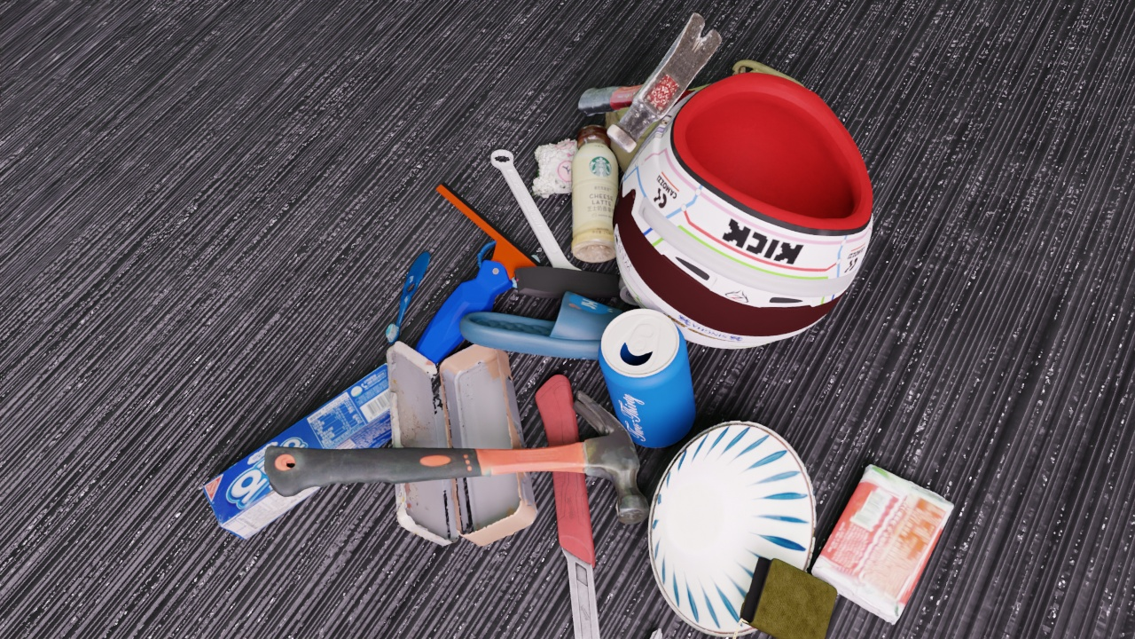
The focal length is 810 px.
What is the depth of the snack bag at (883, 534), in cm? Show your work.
Edges: (913, 482), (849, 600)
Actual size ≈ 11.6 cm
Size in the image = √((913 − 849)² + (600 − 482)²) = 134 px
Depth = focal length × actual size / size in the image = 810 × 11.6 / 134 = 70.1 cm
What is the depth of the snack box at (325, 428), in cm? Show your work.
Edges: (215, 518), (389, 399)
Actual size ≈ 22.1 cm
Size in the image = √((389 − 215)² + (518 − 399)²) = 211 px
Depth = focal length × actual size / size in the image = 810 × 22.1 / 211 = 84.8 cm
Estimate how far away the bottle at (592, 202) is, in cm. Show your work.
Edges: (594, 124), (594, 263)
Actual size ≈ 16.2 cm
Size in the image = 263 − 124 = 139 px
Depth = focal length × actual size / size in the image = 810 × 16.2 / 139 = 94.4 cm
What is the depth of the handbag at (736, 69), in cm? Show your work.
Edges: (614, 153), (782, 72)
Actual size ≈ 22.6 cm
Size in the image = √((782 − 614)² + (153 − 72)²) = 187 px
Depth = focal length × actual size / size in the image = 810 × 22.6 / 187 = 97.9 cm
